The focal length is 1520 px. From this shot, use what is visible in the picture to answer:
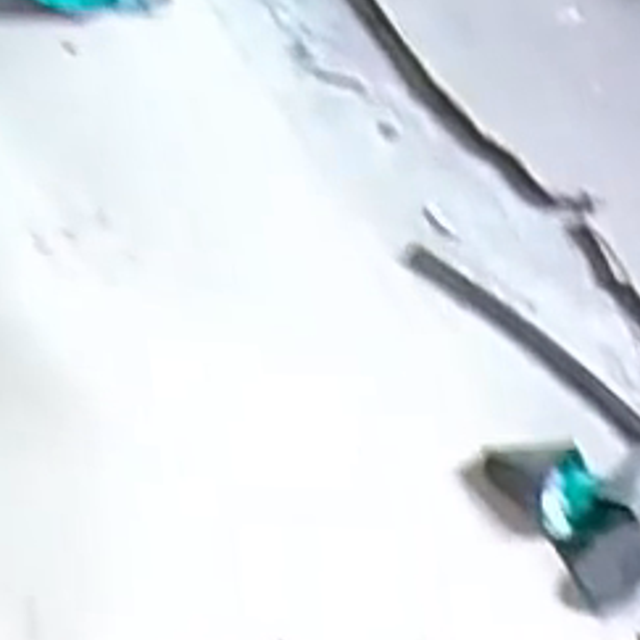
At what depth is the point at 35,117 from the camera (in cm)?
98.1

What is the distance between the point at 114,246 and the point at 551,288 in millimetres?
266

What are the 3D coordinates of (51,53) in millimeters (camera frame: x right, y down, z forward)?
(-181, -178, 1029)

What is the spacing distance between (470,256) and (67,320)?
0.25 metres

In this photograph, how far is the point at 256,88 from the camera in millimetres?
1035

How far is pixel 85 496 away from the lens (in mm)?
782

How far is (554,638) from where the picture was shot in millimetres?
748

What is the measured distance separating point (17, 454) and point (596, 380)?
0.33m

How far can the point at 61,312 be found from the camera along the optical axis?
2.876 feet

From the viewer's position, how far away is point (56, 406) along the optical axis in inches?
32.53

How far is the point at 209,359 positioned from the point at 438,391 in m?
0.13

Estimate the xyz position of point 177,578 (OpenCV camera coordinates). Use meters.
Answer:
(-0.070, 0.128, 0.746)

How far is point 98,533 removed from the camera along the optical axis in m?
0.76

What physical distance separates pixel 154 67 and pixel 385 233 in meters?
0.21

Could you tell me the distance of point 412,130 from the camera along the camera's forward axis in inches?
39.95

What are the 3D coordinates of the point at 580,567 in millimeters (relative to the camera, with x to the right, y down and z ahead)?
(131, 125, 767)

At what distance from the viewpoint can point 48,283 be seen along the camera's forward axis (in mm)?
893

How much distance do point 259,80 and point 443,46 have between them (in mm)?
137
